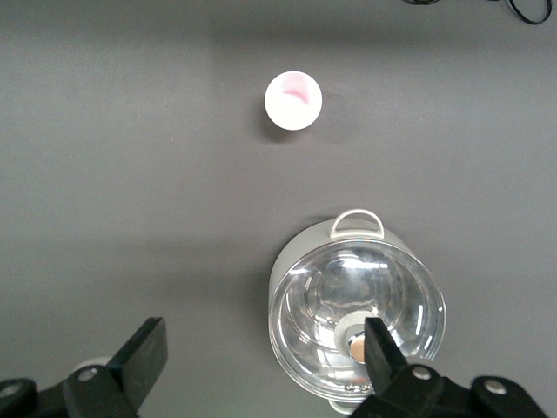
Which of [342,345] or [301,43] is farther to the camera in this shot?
[301,43]

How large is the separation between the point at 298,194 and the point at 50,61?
44.3 centimetres

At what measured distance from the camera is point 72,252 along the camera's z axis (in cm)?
57.8

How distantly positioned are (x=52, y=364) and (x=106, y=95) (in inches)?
19.57

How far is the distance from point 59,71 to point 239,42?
0.288 m

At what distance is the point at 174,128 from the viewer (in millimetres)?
540

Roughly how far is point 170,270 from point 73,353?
249mm

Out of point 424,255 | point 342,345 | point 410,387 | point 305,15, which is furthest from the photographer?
point 424,255

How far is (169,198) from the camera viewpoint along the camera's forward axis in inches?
22.06

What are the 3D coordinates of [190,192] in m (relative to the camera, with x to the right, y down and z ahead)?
(-0.150, -0.030, 0.558)

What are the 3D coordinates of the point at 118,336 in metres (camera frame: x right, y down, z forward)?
(-0.294, 0.229, 0.606)

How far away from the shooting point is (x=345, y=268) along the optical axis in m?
0.547

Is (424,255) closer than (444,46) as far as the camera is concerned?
No

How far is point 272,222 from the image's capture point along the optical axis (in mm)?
567

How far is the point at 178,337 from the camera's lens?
606 mm

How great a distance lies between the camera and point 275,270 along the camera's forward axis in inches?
20.70

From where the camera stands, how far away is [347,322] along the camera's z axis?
0.421 metres
